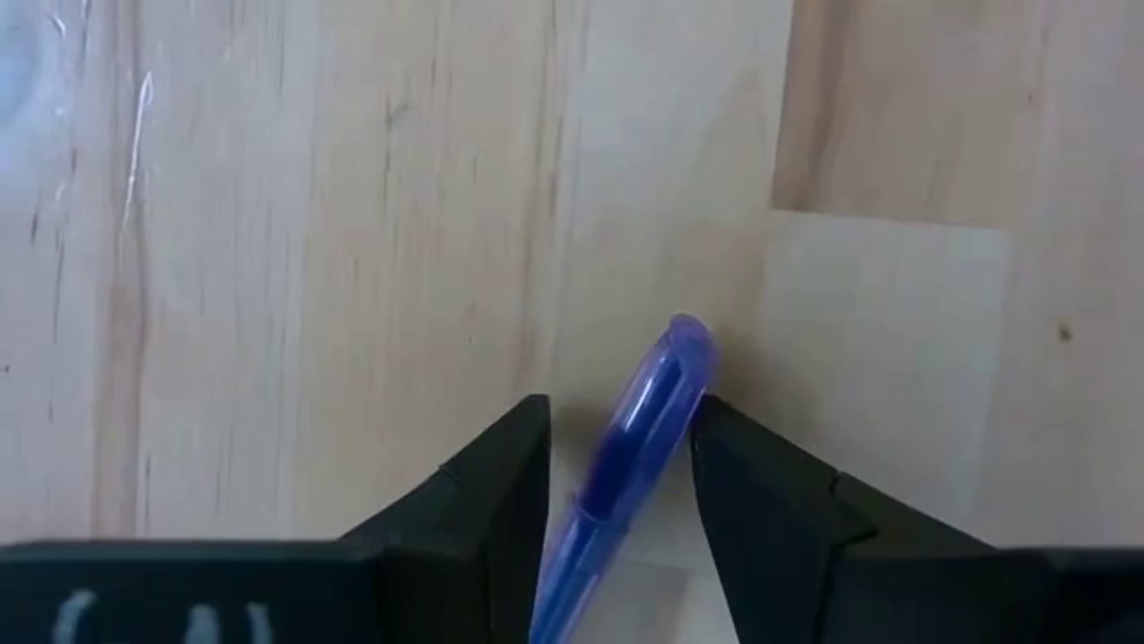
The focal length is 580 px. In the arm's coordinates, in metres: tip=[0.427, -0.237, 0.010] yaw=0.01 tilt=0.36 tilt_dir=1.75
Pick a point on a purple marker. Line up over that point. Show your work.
Purple marker: pixel (635, 449)
Where the gripper would land: (629, 428)
Error right in the image ≈ 0.001 m
Error up in the image ≈ -0.001 m
Image right, in the arm's axes = (cos(yaw), sin(yaw)) = (cos(0.01), sin(0.01)) = (1.000, 0.010)
Image up, in the arm's axes = (-sin(yaw), cos(yaw)) = (-0.010, 1.000)
Move = error right · image right + error up · image up = 0.001 · (1.000, 0.010) + (-0.001) · (-0.010, 1.000) = (0.001, -0.001) m
Goal = tip + move = (0.427, -0.237) + (0.001, -0.001) = (0.428, -0.238) m
Distance to move = √(0.001² + (-0.001)²) = 0.001 m
Lined up before the move (within 0.02 m)? 0.001 < 0.02, so yes
